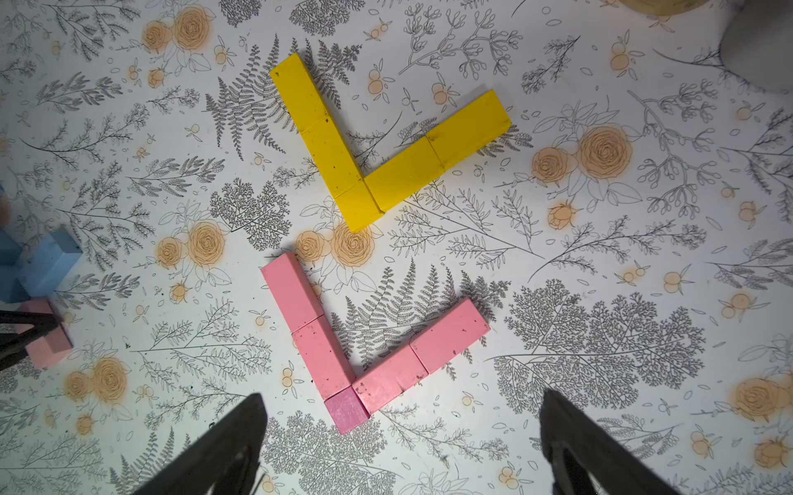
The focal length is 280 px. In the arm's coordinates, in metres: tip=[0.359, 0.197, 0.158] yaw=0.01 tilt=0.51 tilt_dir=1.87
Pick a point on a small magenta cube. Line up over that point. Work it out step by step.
Small magenta cube: pixel (345, 408)
Spot straight below the gripper: (428, 316)
Gap right in the picture ≈ -0.069 m
Gap up in the picture ≈ -0.073 m
Picture right, in the arm's axes = (cos(yaw), sin(yaw)) = (cos(0.01), sin(0.01)) = (1.000, 0.010)
Picture up, in the arm's axes = (-sin(yaw), cos(yaw)) = (-0.010, 1.000)
Move = gap right × picture right + gap up × picture up = -0.069 × (1.000, 0.010) + (-0.073) × (-0.010, 1.000) = (-0.068, -0.074) m
New position = tip + move = (0.359, 0.197) + (-0.068, -0.074) = (0.291, 0.123) m
Length of the move = √((-0.068)² + (-0.074)²) = 0.100 m
Lined up before the move (within 0.02 m)? 0.100 ≥ 0.02, so no
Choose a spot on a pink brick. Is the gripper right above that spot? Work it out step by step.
Pink brick: pixel (328, 366)
Spot straight below the gripper: (428, 316)
Gap right in the picture ≈ -0.084 m
Gap up in the picture ≈ -0.041 m
Picture right, in the arm's axes = (cos(yaw), sin(yaw)) = (cos(0.01), sin(0.01)) = (1.000, 0.010)
Picture up, in the arm's axes = (-sin(yaw), cos(yaw)) = (-0.010, 1.000)
Move = gap right × picture right + gap up × picture up = -0.084 × (1.000, 0.010) + (-0.041) × (-0.010, 1.000) = (-0.084, -0.042) m
New position = tip + move = (0.359, 0.197) + (-0.084, -0.042) = (0.275, 0.155) m
Length of the move = √((-0.084)² + (-0.042)²) = 0.094 m
Lined up (within 0.02 m)? 0.094 ≥ 0.02, so no
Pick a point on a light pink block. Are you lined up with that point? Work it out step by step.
Light pink block: pixel (285, 275)
Spot straight below the gripper: (428, 316)
Gap right in the picture ≈ -0.126 m
Gap up in the picture ≈ 0.031 m
Picture right, in the arm's axes = (cos(yaw), sin(yaw)) = (cos(0.01), sin(0.01)) = (1.000, 0.010)
Picture up, in the arm's axes = (-sin(yaw), cos(yaw)) = (-0.010, 1.000)
Move = gap right × picture right + gap up × picture up = -0.126 × (1.000, 0.010) + 0.031 × (-0.010, 1.000) = (-0.126, 0.030) m
New position = tip + move = (0.359, 0.197) + (-0.126, 0.030) = (0.233, 0.227) m
Length of the move = √((-0.126)² + 0.030²) = 0.130 m
Lined up (within 0.02 m)? 0.130 ≥ 0.02, so no
